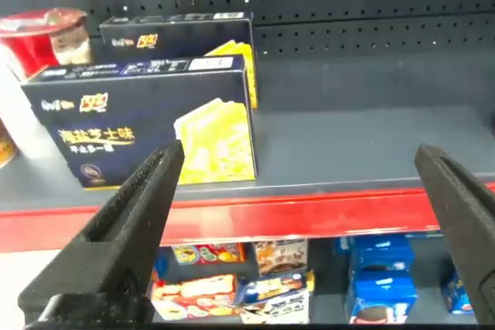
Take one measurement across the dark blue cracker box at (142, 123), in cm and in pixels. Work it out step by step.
True size ~ 16.2 cm
Edge pixels: (48, 130), (249, 117)
Size in the image = sqrt((249 - 48)**2 + (130 - 117)**2) = 201 px
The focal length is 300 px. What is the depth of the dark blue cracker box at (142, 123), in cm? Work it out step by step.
Distance = focal length * true size / size in the image = 300 * 16.2 / 201 = 24.2 cm
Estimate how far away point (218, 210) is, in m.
0.284
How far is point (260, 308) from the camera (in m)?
0.463
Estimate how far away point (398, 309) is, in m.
0.488
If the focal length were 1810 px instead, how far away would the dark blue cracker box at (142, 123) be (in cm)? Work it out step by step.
Distance = focal length * true size / size in the image = 1810 * 16.2 / 201 = 145.9 cm
